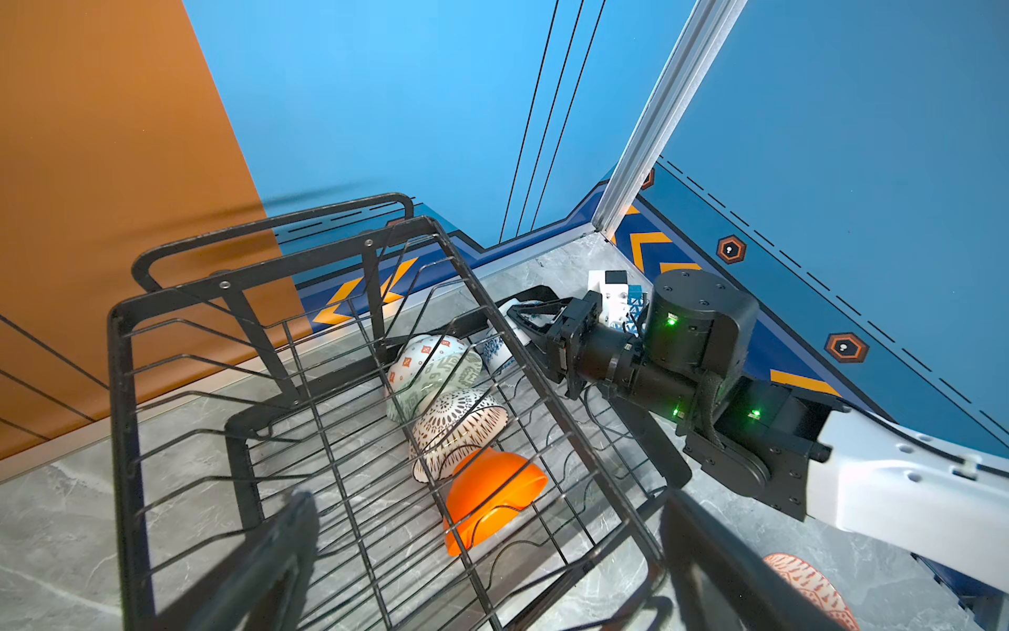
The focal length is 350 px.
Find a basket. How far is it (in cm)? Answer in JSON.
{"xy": [278, 520], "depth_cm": 7.8}
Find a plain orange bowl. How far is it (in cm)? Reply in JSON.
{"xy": [495, 465], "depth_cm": 34.8}
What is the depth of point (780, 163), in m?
0.490
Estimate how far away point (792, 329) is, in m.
0.548
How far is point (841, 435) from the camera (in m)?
0.220
